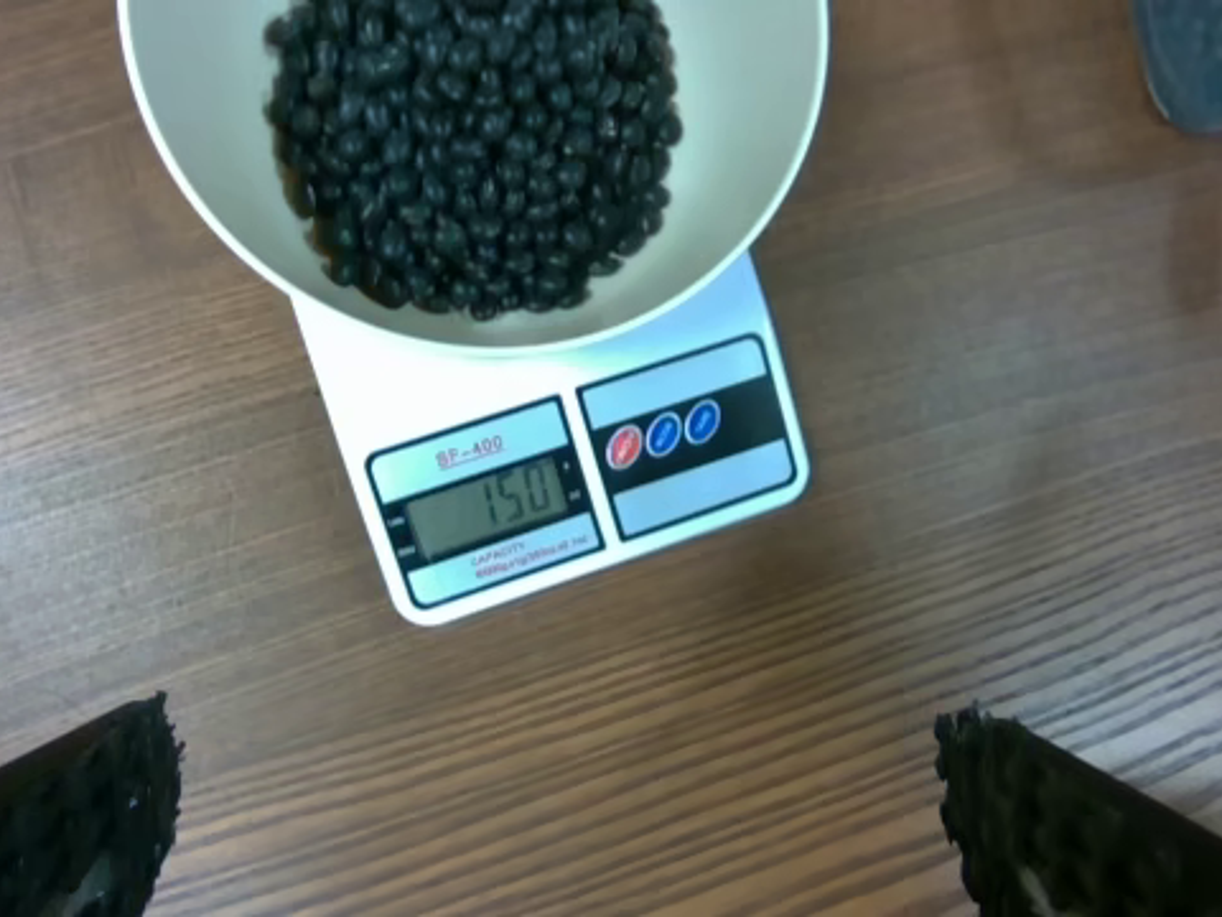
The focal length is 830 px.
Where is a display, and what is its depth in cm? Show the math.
Position in the image: (490, 508)
Opposite edges: (413, 532), (560, 484)
Size in pixels = √((560 - 413)² + (532 - 484)²) = 155 px
Real size ≈ 5.2 cm
Depth = focal length × real size / size in pixels = 830 × 5.2 / 155 = 27.8 cm
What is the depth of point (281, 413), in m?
0.287
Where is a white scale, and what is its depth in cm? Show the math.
Position in the image: (540, 467)
Opposite edges: (350, 469), (773, 330)
Size in pixels = √((773 - 350)² + (469 - 330)²) = 445 px
Real size ≈ 15.1 cm
Depth = focal length × real size / size in pixels = 830 × 15.1 / 445 = 28.2 cm
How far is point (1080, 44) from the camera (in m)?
0.329
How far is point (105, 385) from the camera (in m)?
0.280
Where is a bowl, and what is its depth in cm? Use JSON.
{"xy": [749, 47], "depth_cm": 23.4}
